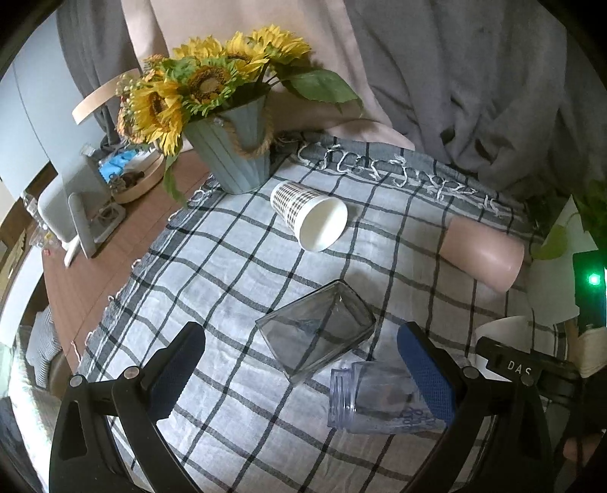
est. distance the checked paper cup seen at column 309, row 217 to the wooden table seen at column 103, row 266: 414 millimetres
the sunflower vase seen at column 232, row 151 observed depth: 299 millimetres
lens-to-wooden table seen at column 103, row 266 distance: 338 millimetres
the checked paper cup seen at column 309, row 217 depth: 254 millimetres
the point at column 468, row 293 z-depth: 236 millimetres
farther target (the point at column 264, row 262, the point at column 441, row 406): the point at column 264, row 262
